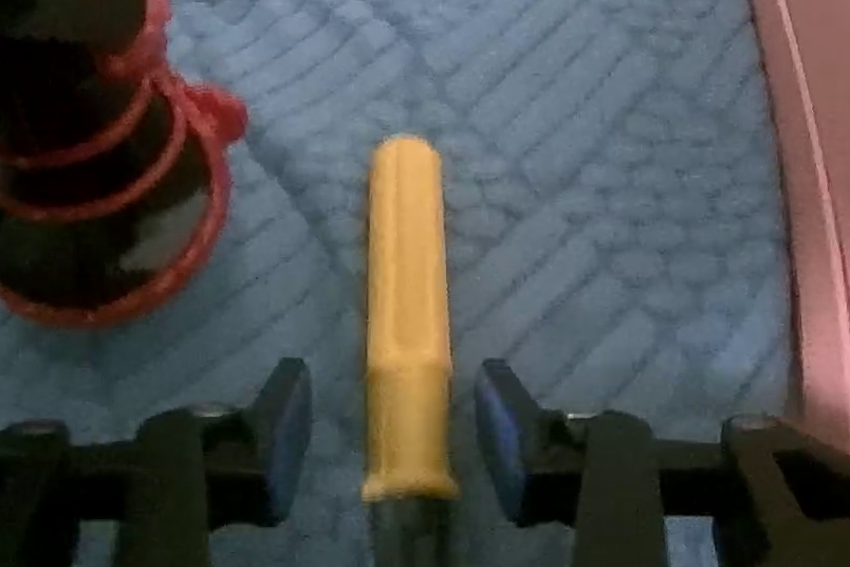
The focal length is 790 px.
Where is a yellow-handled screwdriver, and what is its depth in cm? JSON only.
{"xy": [410, 489], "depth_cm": 13.7}
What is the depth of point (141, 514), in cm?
7.1
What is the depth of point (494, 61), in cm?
24.3
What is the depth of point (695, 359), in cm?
17.7
